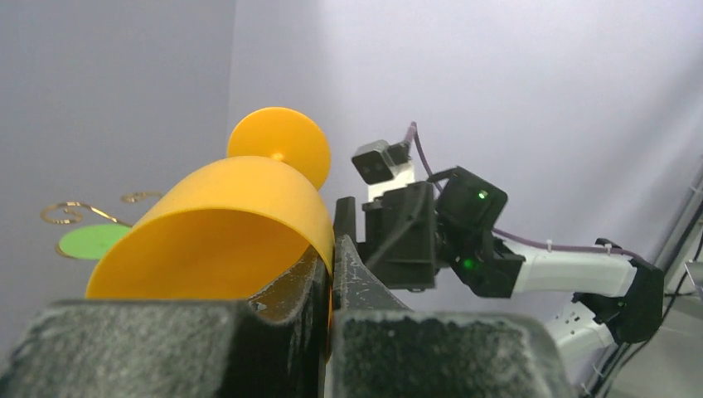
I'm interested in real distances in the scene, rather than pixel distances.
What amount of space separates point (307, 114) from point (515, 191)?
0.494 m

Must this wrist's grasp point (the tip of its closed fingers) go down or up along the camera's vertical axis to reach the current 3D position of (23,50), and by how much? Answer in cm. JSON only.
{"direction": "up", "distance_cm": 23.4}

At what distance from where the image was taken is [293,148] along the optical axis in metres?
0.250

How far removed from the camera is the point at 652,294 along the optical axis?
1.554 feet

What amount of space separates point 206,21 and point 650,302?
0.951 metres

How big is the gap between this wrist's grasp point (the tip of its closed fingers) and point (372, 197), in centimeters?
24.7

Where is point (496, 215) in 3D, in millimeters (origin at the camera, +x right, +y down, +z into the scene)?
(164, 16, 400)

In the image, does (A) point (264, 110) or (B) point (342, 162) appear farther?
(B) point (342, 162)

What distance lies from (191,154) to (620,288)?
0.869m

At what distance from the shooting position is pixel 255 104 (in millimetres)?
897

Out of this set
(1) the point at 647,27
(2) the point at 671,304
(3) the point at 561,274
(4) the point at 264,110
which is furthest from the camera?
(2) the point at 671,304

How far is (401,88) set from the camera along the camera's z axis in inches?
29.81

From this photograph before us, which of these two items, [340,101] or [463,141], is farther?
[340,101]

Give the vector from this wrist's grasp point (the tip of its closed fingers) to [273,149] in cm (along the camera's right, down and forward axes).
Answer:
(-4.8, -5.3, 10.0)

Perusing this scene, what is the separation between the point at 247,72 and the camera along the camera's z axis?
883 millimetres

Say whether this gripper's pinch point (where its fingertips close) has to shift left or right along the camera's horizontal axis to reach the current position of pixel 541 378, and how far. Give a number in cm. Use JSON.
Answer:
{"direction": "right", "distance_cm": 2.3}

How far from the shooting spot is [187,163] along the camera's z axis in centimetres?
85.6

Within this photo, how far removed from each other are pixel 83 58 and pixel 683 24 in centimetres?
97.9

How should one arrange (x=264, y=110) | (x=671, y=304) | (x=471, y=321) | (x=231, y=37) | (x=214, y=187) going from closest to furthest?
(x=471, y=321) < (x=214, y=187) < (x=264, y=110) < (x=671, y=304) < (x=231, y=37)

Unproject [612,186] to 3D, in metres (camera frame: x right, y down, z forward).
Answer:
(0.490, -0.027, 0.663)

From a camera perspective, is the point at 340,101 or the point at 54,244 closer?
the point at 54,244

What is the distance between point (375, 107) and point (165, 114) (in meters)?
0.452

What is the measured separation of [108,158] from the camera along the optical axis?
668mm

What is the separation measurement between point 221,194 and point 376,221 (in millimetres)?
263

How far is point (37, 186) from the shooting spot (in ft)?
1.878

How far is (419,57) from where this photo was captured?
0.729 metres

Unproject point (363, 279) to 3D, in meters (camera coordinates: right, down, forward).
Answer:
(0.004, 0.021, 0.097)
